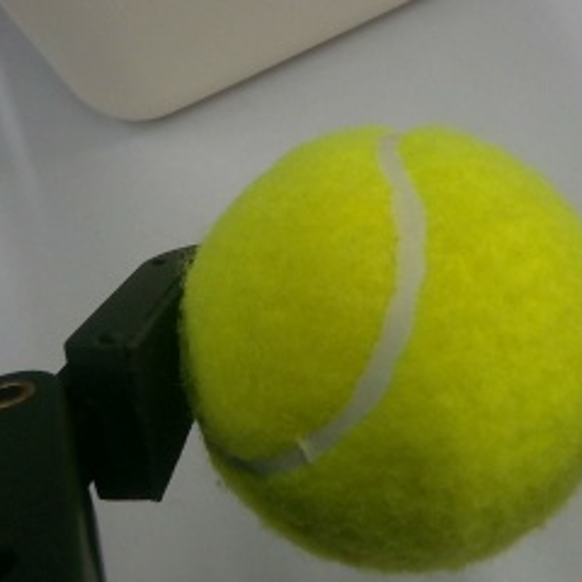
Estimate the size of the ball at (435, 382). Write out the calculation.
Physical size ≈ 6.1 cm
Edges: (246, 193), (558, 505)
Size in pixels = √((558 - 246)² + (505 - 193)²) = 441 px
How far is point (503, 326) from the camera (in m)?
0.064
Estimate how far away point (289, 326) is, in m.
0.066
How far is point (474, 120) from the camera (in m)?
0.241
